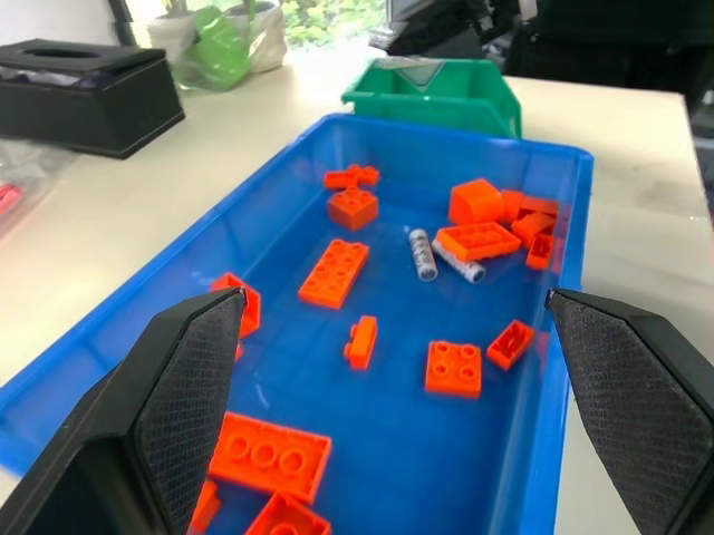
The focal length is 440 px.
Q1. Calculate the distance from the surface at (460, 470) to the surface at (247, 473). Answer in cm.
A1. 10.1 cm.

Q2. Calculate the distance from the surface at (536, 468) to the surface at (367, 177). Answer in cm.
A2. 29.2 cm.

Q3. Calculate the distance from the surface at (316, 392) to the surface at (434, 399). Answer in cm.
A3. 6.6 cm.

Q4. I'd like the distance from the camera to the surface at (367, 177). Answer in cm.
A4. 39.2 cm.

